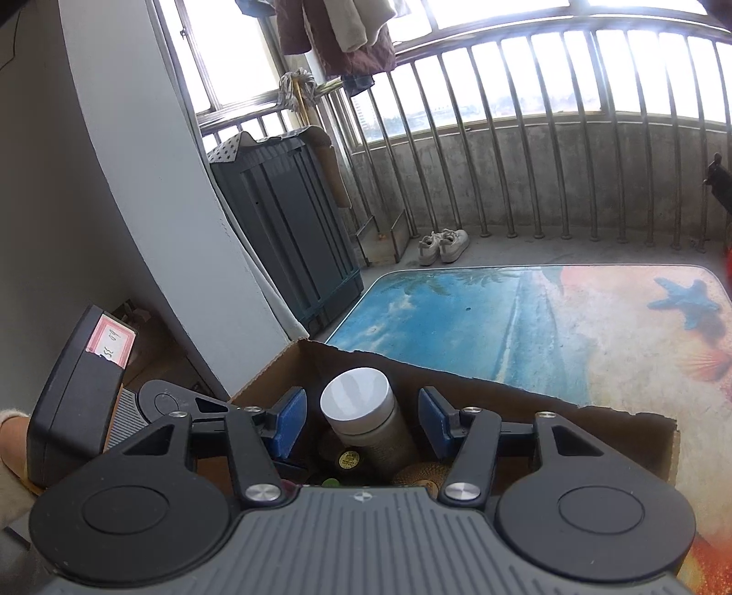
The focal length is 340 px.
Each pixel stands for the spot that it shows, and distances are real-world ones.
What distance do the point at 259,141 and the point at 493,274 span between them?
0.932 meters

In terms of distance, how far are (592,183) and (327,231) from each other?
117.9 cm

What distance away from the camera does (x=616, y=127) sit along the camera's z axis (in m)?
0.918

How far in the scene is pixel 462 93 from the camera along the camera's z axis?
4.109 feet

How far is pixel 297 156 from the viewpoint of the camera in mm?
1148

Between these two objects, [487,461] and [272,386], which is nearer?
[487,461]

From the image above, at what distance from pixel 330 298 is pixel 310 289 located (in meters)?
0.112

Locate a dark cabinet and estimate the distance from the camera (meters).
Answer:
(284, 229), 1.161 meters

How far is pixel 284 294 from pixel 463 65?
1.266 metres

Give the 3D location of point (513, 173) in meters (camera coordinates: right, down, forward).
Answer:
(0.709, -0.662, 1.378)

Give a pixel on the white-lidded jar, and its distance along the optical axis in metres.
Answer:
(357, 401), 0.214 metres

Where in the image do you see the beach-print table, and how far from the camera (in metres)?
[503, 321], 0.391 metres

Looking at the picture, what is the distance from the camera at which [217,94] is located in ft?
4.786

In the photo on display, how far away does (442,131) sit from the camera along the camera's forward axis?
144.7cm

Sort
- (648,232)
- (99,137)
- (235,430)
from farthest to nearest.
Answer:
(648,232) → (99,137) → (235,430)

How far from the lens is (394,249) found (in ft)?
5.540

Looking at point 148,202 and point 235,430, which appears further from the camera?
point 148,202

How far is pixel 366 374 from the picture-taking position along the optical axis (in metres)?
0.233

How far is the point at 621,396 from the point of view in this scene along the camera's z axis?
0.241 meters

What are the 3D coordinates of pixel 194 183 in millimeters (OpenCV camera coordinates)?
(-479, -372, 826)
